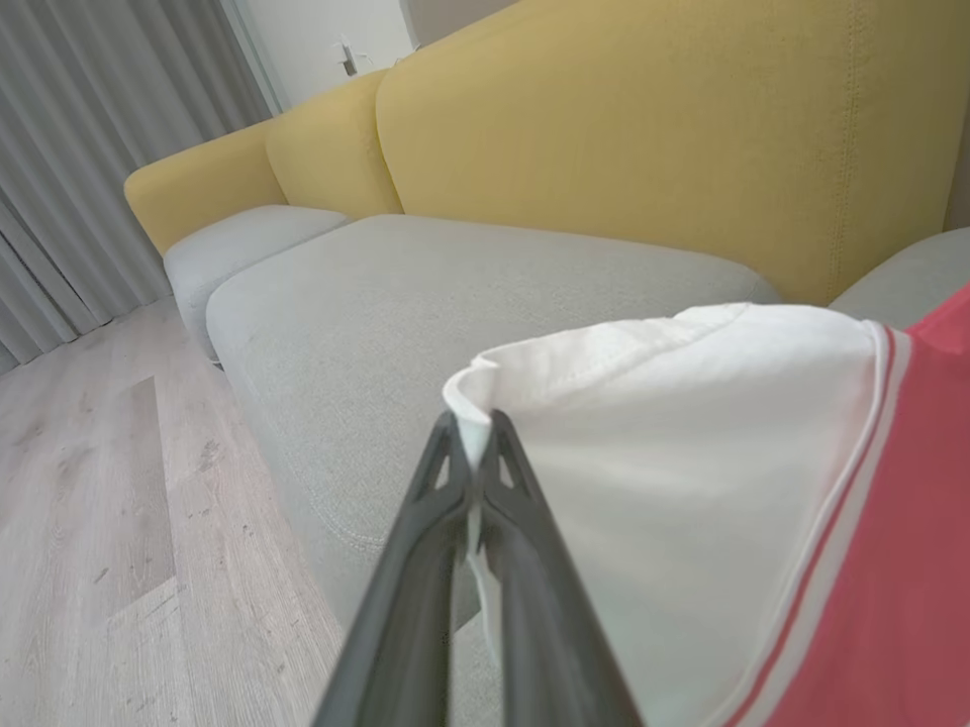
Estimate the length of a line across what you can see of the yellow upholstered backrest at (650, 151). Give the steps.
Real span ≈ 110.7 cm
Opposite edges: (384, 151), (956, 151)
Span in pixels = 956 - 384 = 572 px
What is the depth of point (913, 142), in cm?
50.7
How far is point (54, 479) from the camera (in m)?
1.36
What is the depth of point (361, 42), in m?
1.66
